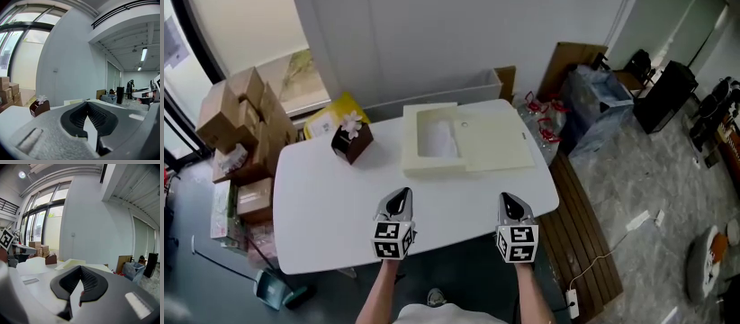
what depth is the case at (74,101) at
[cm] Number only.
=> 54.5
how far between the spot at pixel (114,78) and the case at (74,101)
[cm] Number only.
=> 357.2
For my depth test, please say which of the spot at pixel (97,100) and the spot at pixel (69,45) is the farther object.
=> spot at pixel (69,45)
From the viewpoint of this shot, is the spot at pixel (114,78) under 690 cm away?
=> Yep
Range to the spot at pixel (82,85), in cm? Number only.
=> 128.4
